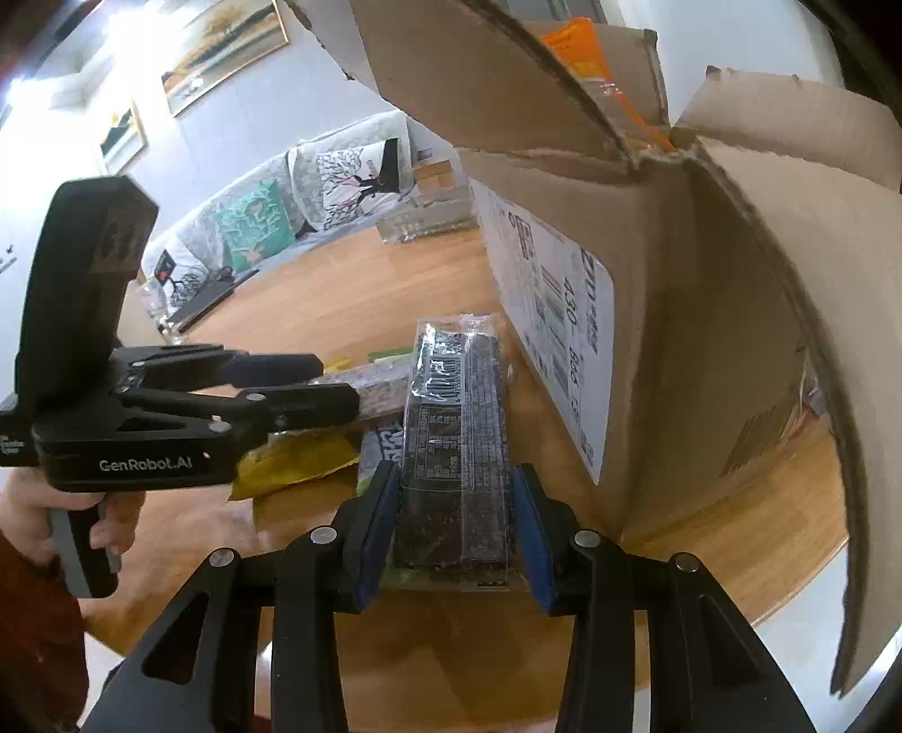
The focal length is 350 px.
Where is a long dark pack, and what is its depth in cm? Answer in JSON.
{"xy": [454, 428], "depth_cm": 14.1}
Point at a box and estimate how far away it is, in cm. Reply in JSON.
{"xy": [704, 315], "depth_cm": 4.3}
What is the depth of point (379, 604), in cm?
10.9
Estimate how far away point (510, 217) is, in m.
0.099
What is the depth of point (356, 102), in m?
1.272
